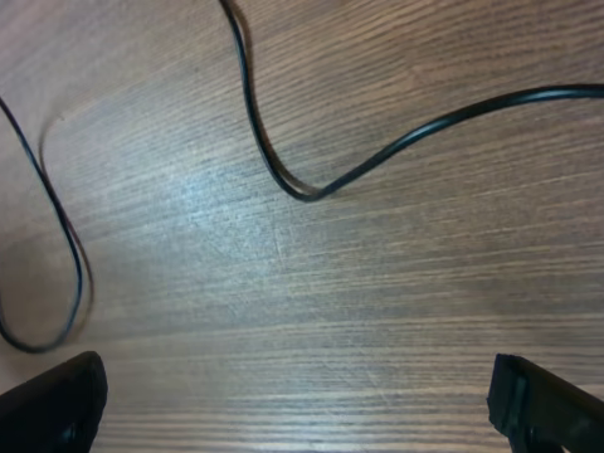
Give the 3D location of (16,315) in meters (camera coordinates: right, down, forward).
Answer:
(-0.208, 0.065, 0.297)

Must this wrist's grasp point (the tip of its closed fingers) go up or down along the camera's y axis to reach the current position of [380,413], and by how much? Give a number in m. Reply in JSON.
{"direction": "down", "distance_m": 0.049}

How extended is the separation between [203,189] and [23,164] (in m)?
0.155

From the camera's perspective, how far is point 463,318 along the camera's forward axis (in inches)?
6.47

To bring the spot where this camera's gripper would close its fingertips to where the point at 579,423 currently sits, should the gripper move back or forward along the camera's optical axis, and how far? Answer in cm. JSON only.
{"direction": "back", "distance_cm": 2.7}

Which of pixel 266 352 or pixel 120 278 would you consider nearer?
pixel 266 352

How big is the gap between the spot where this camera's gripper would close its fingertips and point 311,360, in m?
0.105

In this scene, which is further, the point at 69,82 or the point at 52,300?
the point at 52,300

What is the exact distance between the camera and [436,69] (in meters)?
0.160

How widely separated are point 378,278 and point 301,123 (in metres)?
0.078

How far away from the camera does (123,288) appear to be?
246mm

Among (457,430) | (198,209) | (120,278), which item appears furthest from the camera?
(120,278)

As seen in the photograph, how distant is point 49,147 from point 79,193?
40mm

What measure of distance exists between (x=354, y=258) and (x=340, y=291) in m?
0.017

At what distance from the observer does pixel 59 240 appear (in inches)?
10.56

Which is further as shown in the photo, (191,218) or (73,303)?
(73,303)

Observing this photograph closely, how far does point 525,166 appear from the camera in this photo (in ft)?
0.492

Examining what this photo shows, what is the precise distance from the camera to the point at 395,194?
172mm

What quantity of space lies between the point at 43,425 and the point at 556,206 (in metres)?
0.163

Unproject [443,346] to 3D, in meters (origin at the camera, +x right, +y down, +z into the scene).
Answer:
(0.059, 0.050, 0.169)

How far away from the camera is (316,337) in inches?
7.61

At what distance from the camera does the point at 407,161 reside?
16.8 cm

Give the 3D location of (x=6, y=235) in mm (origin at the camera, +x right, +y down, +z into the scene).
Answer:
(-213, 7, 294)

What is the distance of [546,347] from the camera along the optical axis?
0.499ft

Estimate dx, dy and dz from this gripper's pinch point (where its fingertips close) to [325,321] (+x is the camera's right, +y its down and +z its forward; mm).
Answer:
(11, 10, 96)

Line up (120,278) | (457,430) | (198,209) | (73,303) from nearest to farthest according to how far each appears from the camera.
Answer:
1. (457,430)
2. (198,209)
3. (120,278)
4. (73,303)

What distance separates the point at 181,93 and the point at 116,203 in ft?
0.257
